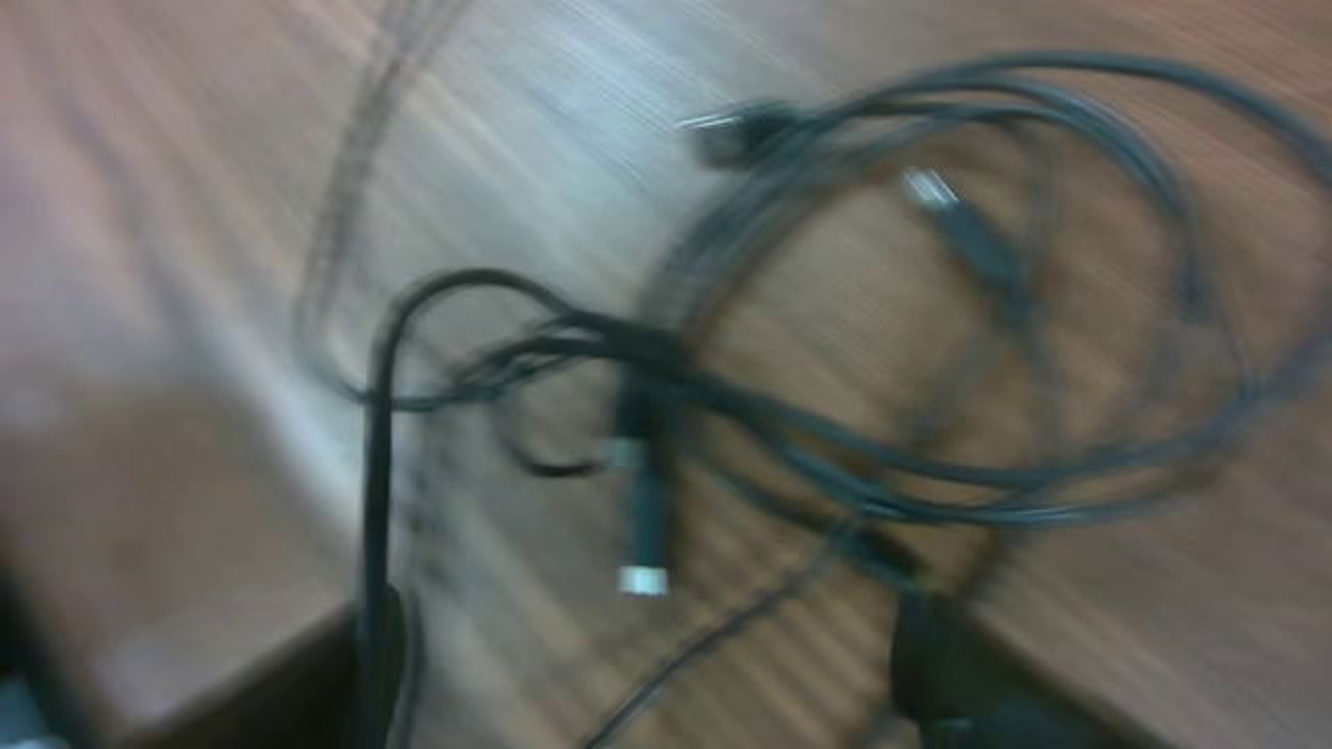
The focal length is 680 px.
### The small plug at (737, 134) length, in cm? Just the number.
3.2

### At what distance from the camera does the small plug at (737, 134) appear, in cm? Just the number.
20.2

